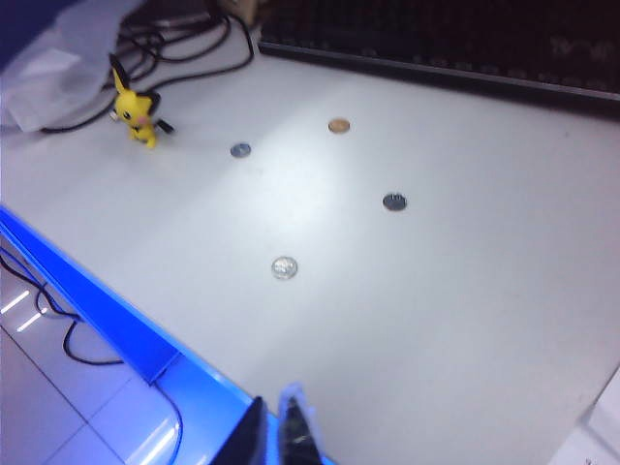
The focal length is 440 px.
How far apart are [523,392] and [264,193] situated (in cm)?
23.3

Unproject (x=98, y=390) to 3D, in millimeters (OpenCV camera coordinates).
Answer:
(-513, 378, 1046)

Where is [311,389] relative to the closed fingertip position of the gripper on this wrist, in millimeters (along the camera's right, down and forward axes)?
(7, 57, 166)

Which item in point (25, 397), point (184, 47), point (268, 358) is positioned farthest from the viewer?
point (25, 397)

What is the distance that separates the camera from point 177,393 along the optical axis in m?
1.026

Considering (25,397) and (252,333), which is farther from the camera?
(25,397)

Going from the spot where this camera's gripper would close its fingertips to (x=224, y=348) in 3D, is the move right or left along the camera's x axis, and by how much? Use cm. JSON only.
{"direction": "left", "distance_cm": 4.9}

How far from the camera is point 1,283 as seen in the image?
1281 millimetres

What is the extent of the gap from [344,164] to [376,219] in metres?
0.068

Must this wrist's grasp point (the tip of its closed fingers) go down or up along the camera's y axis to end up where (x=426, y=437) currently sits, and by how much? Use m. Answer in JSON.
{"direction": "down", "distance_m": 0.075}

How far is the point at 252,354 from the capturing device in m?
0.279

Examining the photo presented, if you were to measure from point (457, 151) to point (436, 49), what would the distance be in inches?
4.48

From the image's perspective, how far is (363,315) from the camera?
0.289 meters

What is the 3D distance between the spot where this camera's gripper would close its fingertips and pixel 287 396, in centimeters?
17.3

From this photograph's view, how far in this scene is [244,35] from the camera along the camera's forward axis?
0.538 meters

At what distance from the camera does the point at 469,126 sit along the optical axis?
399 millimetres

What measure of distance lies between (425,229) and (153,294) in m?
0.203

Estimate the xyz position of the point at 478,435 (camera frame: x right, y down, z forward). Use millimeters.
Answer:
(88, 110, 239)

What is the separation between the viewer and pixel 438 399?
252mm

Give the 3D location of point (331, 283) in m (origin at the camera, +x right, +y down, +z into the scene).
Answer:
(0.011, 0.036, 0.306)

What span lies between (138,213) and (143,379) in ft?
2.543

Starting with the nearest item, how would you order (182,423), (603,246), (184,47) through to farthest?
(603,246) < (184,47) < (182,423)

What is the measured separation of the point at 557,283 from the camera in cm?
29.3

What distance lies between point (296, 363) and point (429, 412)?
0.268 feet

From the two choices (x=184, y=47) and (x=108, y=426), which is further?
(x=108, y=426)

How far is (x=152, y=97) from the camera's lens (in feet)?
1.277

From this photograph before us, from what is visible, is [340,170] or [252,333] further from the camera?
[340,170]
